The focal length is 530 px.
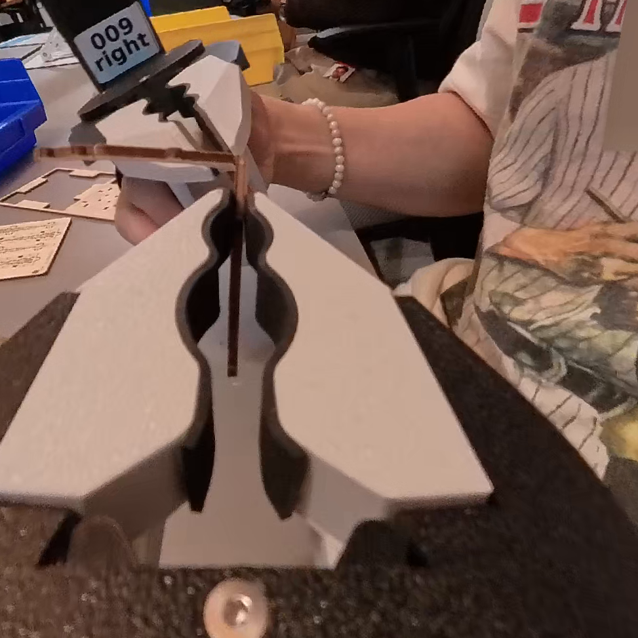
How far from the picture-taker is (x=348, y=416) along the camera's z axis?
7.8 centimetres

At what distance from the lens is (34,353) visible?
79mm

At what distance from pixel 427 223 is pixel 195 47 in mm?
275

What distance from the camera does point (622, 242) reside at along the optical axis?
0.811 ft

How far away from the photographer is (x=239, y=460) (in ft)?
0.782

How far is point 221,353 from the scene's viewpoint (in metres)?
0.292

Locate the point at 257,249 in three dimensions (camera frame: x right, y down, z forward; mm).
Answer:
(-15, -17, 120)

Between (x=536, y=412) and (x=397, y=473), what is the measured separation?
0.079 feet

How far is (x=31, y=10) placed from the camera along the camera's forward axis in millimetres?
4007

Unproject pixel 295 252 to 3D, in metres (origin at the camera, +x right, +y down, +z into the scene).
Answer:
(-0.006, -0.014, 0.108)

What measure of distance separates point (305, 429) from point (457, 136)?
354mm

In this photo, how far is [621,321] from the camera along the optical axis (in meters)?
0.230

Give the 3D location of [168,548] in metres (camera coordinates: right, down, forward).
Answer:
(-0.059, 0.086, 0.207)

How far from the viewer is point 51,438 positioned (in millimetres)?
69

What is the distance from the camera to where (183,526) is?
213mm

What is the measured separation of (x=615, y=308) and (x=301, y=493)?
0.665ft

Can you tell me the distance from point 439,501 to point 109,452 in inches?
1.64
